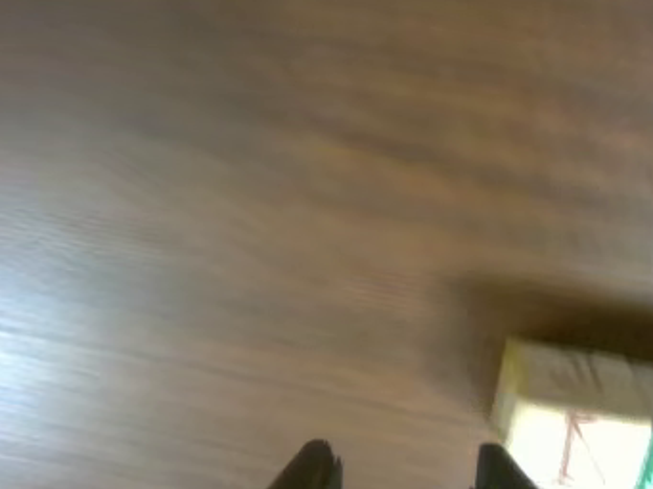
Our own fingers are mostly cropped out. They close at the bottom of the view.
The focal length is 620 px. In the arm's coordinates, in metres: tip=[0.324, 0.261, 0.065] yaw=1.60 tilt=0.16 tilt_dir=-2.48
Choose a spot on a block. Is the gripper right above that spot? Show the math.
Block: pixel (569, 417)
Going straight down, the gripper lands at: (429, 289)
Offset right in the image ≈ 0.034 m
Offset up in the image ≈ -0.018 m
Image right, in the arm's axes = (cos(yaw), sin(yaw)) = (cos(1.60), sin(1.60)) = (-0.029, 1.000)
Image up, in the arm's axes = (-sin(yaw), cos(yaw)) = (-1.000, -0.029)
Move = offset right · image right + offset up · image up = 0.034 · (-0.029, 1.000) + (-0.018) · (-1.000, -0.029) = (0.017, 0.035) m
Target = tip + move = (0.324, 0.261) + (0.017, 0.035) = (0.341, 0.296) m
Length of the move = √(0.017² + 0.035²) = 0.039 m
Lined up (within 0.02 m)? 0.039 ≥ 0.02, so no
